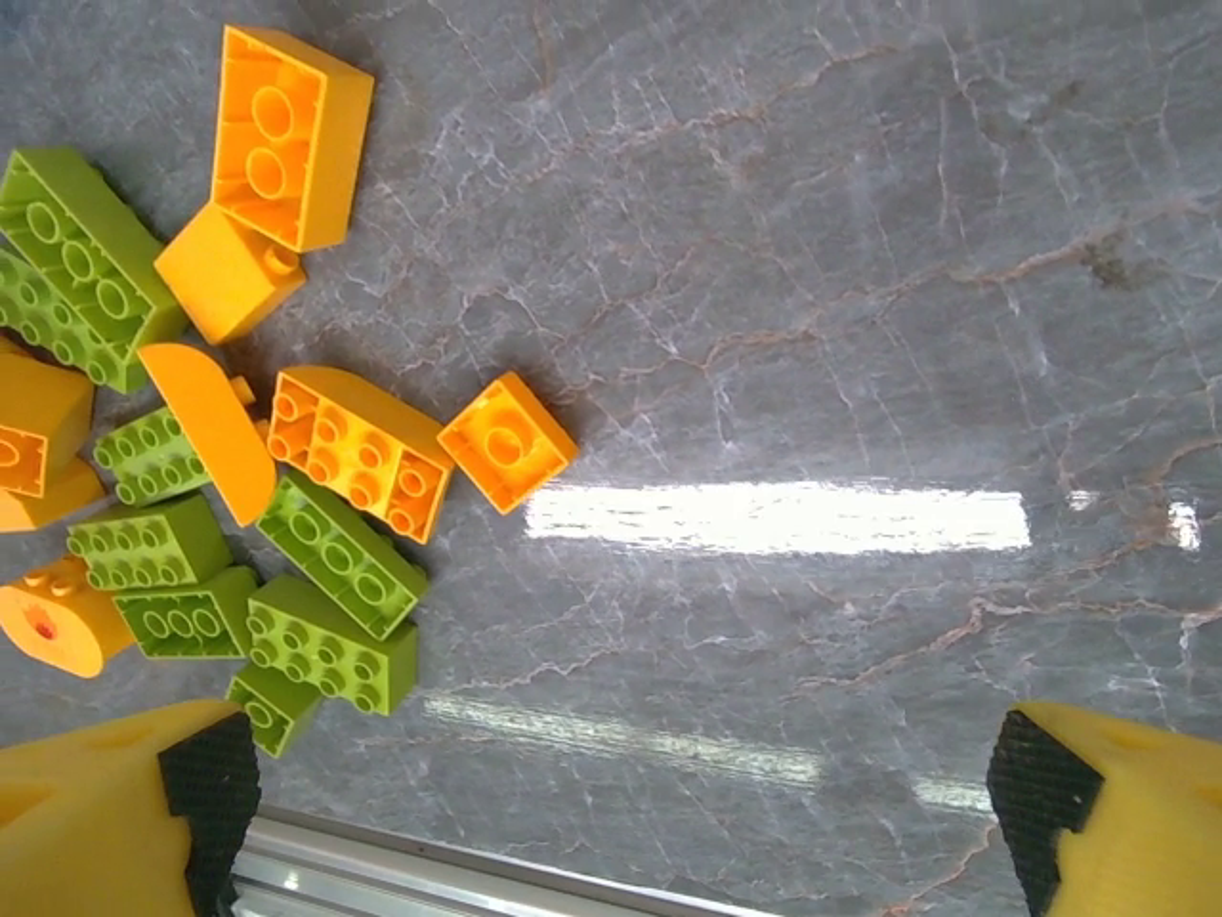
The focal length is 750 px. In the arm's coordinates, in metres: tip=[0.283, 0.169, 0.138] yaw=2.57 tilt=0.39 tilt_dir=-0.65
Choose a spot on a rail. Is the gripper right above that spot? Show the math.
Rail: pixel (384, 868)
Spot straight below the gripper: (798, 408)
Error right in the picture ≈ -0.175 m
Error up in the picture ≈ -0.267 m
Picture right, in the arm's axes = (cos(yaw), sin(yaw)) = (cos(2.57), sin(2.57)) = (-0.841, 0.541)
Picture up, in the arm's axes = (-sin(yaw), cos(yaw)) = (-0.541, -0.841)
Move = error right * picture right + error up * picture up = -0.175 * (-0.841, 0.541) + (-0.267) * (-0.541, -0.841) = (0.292, 0.130) m
Goal = tip + move = (0.283, 0.169) + (0.292, 0.130) = (0.575, 0.299) m
Distance to move = sqrt(0.292^2 + 0.130^2) = 0.320 m
Lined up (within 0.02 m)? 0.320 >= 0.02, so no
